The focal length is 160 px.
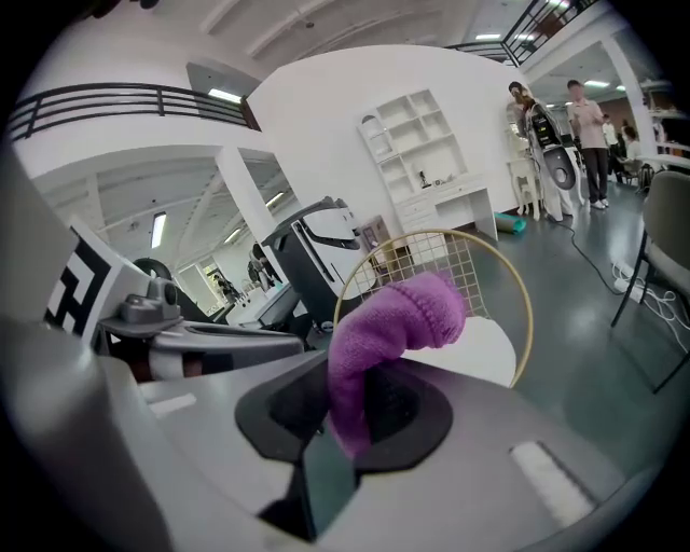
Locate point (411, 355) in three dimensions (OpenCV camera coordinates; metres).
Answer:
(0.188, 0.237, 0.425)

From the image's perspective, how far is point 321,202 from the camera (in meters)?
1.194

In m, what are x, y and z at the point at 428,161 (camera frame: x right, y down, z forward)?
(1.010, -1.388, 1.645)

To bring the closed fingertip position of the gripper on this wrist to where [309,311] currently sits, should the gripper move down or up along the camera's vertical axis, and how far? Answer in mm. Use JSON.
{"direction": "down", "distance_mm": 284}

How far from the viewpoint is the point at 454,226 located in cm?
194.7

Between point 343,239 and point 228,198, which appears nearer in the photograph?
point 343,239

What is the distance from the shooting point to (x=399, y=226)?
6.992 feet

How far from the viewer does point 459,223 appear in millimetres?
1906

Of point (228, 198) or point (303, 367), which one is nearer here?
point (303, 367)

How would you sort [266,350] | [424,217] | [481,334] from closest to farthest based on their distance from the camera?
[266,350] → [481,334] → [424,217]

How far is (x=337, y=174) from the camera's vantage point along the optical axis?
2.053m

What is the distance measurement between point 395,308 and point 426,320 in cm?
1.8

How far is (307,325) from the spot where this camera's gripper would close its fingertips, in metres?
0.887

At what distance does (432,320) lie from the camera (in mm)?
77

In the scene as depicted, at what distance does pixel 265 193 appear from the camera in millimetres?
4117

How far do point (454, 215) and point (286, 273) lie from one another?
2166 millimetres

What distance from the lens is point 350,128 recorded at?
5.593 feet

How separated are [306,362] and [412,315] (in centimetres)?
6.2

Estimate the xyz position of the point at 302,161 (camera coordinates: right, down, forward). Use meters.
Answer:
(-0.664, -1.699, 2.125)

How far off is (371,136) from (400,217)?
1.064m

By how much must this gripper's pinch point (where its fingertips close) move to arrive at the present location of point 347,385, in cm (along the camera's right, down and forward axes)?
(0.8, 1.1, -2.4)

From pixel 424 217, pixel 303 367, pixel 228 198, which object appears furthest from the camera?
pixel 228 198

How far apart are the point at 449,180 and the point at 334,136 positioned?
5.169ft

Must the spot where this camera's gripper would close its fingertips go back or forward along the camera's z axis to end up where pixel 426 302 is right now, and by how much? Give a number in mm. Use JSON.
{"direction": "back", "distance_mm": 29}

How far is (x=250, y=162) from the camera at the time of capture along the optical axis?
83.80 inches

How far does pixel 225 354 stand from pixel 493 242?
2.152 meters
